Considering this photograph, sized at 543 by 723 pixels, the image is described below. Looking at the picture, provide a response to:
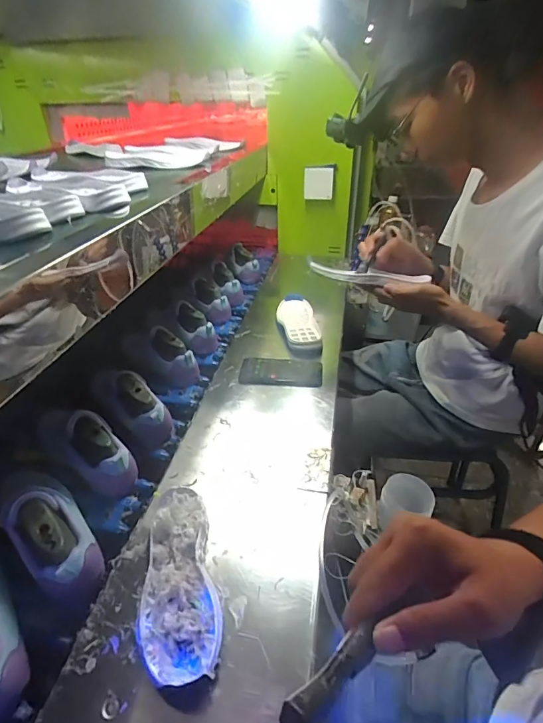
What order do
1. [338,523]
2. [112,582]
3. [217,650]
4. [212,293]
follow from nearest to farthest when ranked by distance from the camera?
[217,650]
[112,582]
[338,523]
[212,293]

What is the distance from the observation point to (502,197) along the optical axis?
0.671 meters

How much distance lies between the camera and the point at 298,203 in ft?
4.213

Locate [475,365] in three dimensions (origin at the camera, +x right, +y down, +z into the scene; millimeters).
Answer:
(425, 8, 846)

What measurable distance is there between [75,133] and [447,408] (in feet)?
5.090

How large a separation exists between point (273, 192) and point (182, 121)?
146.0 cm

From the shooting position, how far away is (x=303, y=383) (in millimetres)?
766

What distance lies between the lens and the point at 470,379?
820mm

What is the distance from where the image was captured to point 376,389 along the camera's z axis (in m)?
1.046

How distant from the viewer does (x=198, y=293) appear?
1.037 meters

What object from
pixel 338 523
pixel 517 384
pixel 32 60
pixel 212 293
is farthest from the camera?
pixel 32 60

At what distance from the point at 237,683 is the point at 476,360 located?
28.31 inches

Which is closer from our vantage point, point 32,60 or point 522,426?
point 522,426

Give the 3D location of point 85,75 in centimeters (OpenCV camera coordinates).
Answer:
(-62.9, -96.5, 137.3)

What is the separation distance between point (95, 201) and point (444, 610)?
617mm

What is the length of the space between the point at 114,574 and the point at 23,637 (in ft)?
0.336

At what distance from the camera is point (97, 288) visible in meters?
1.113

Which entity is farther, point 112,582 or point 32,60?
point 32,60

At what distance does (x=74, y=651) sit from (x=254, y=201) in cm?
116.5

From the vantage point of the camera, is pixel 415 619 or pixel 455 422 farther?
pixel 455 422

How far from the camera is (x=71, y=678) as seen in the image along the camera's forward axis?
395 mm

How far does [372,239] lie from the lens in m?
0.797

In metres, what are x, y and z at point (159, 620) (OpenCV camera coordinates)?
(-0.114, 0.265, 0.415)
